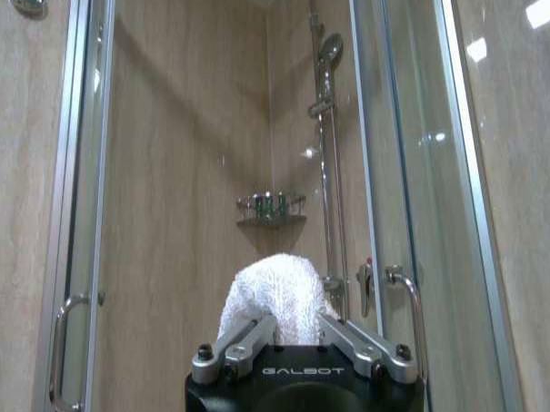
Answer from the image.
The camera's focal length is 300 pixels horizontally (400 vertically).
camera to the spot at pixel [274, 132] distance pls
Roughly 1.52 m.
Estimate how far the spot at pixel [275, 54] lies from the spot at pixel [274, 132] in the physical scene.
Roughly 0.31 m.
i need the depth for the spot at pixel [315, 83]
Roughly 1.27 m.
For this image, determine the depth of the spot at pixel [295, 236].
Roughly 1.35 m.
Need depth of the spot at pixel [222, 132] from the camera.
Roughly 1.36 m.
